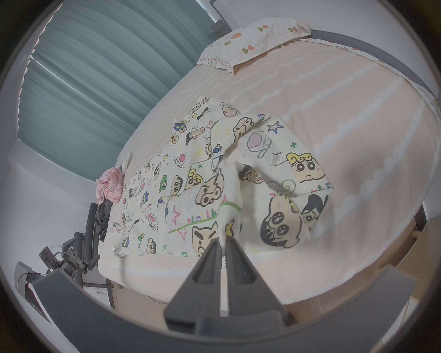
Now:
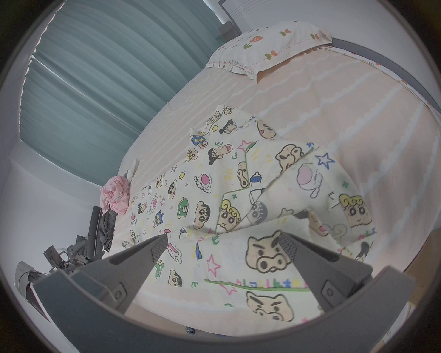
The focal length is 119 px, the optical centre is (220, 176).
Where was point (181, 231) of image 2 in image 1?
[159, 201]
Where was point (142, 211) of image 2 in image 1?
[132, 195]
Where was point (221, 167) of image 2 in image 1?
[194, 145]
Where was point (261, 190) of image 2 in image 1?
[219, 157]
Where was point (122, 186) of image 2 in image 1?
[117, 177]
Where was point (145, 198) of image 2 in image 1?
[135, 183]
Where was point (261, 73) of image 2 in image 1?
[238, 66]
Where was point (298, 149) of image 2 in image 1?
[249, 120]
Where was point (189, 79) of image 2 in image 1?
[182, 76]
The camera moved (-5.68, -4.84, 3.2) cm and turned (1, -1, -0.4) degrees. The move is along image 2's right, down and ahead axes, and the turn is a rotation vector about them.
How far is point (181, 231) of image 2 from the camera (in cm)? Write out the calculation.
In image 1: (159, 201)
Lens distortion: too large to triangulate
Depth ≈ 21.5 cm
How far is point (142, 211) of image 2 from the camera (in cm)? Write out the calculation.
In image 1: (132, 195)
Lens distortion: too large to triangulate
Depth ≈ 37.6 cm
